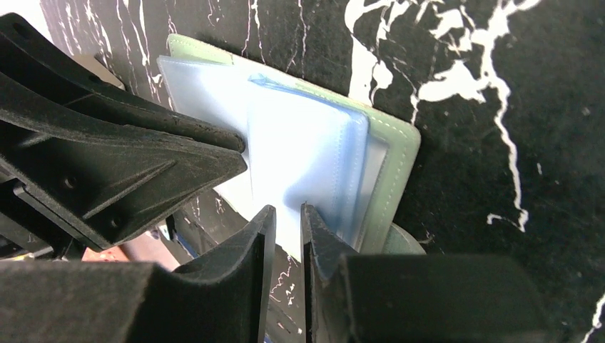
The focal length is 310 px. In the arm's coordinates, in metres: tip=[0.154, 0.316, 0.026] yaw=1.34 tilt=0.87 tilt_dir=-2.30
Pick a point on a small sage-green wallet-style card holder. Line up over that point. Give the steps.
Small sage-green wallet-style card holder: at (394, 139)
Spot straight below the gripper: (309, 198)
Offset right in the image ~ 0.044 m
Offset up in the image ~ 0.045 m
Image right, in the arm's axes = (cos(yaw), sin(yaw)) = (cos(1.34), sin(1.34)) = (0.229, 0.973)
Image up, in the arm's axes = (-sin(yaw), cos(yaw)) = (-0.973, 0.229)
Move = offset right * image right + offset up * image up = 0.044 * (0.229, 0.973) + 0.045 * (-0.973, 0.229) = (-0.034, 0.053) m
Target = tip + move = (0.154, 0.316) + (-0.034, 0.053) = (0.120, 0.369) m
Length of the move = sqrt((-0.034)**2 + 0.053**2) = 0.063 m
Lined up already (within 0.02 m)? 0.063 >= 0.02, so no
